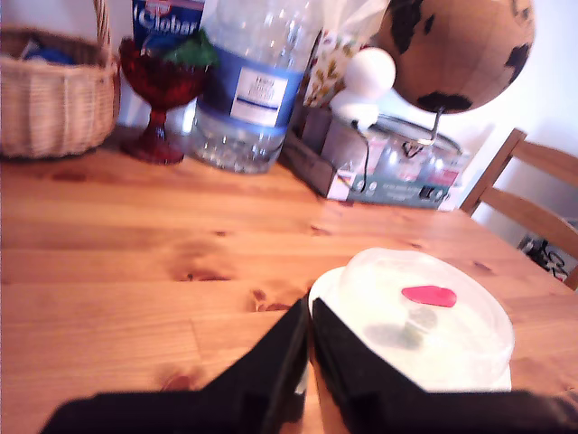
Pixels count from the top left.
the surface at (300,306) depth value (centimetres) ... 12
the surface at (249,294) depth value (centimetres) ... 40
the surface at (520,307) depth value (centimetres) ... 57
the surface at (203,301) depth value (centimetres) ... 37
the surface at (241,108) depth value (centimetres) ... 62
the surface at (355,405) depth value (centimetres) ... 7
